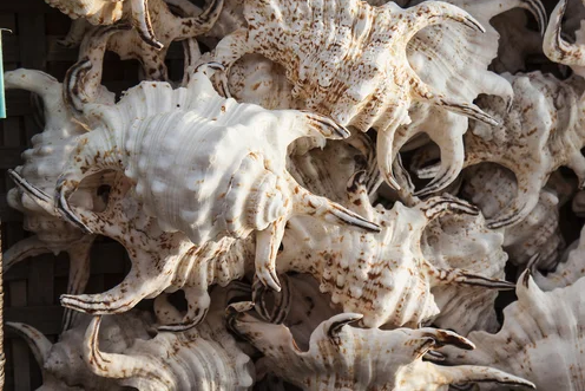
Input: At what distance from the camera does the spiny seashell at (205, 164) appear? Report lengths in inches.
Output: Depth: 22.7 in.
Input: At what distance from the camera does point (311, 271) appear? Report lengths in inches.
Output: Depth: 25.7 in.
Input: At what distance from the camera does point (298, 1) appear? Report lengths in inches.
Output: Depth: 25.1 in.
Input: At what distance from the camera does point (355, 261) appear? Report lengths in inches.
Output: Depth: 25.2 in.
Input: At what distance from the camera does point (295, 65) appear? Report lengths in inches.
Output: Depth: 25.1 in.
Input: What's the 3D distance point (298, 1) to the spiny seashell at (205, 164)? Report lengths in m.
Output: They're about 0.098 m apart.
